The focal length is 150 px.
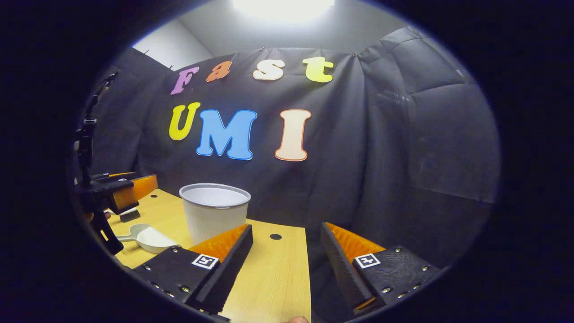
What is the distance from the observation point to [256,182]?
2.480 ft

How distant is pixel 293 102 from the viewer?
74.1cm

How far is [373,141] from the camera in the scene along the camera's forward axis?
2.024ft

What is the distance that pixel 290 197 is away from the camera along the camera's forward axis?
2.448 ft

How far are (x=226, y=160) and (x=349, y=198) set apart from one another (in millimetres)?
724

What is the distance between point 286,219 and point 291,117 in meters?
0.64

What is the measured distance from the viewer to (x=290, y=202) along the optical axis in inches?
29.37

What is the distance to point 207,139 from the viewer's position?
0.77m

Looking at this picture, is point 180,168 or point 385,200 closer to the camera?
point 385,200

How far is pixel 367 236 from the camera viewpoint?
57.2 cm

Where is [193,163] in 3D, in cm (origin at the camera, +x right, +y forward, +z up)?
(-60.3, 78.0, 1.5)

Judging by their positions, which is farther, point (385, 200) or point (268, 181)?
point (268, 181)

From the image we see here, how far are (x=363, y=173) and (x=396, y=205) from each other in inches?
10.46

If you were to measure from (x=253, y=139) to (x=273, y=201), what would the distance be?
1.299 feet

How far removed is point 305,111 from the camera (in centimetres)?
73.7

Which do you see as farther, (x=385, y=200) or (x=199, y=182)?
(x=199, y=182)

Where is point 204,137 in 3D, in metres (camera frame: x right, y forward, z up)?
(-0.517, 0.771, 0.191)

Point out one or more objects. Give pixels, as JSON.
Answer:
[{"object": "wooden desktop", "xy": [269, 278]}, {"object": "white garbage bin", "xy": [215, 211]}, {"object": "white dustpan", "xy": [150, 237]}]
